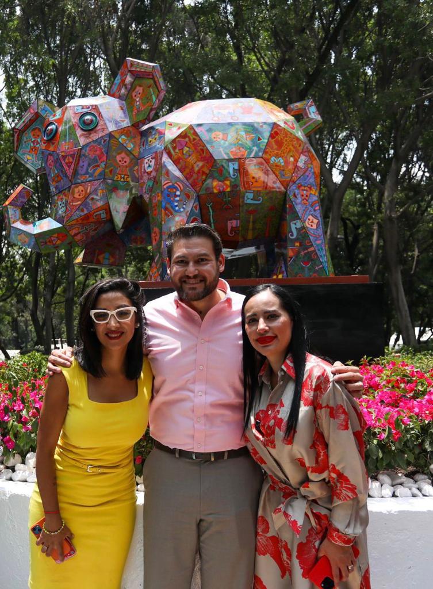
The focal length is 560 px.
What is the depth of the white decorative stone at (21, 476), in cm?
360.7
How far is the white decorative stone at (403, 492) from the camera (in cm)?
322.3
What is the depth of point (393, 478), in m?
3.436
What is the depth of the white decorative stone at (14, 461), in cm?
385.0
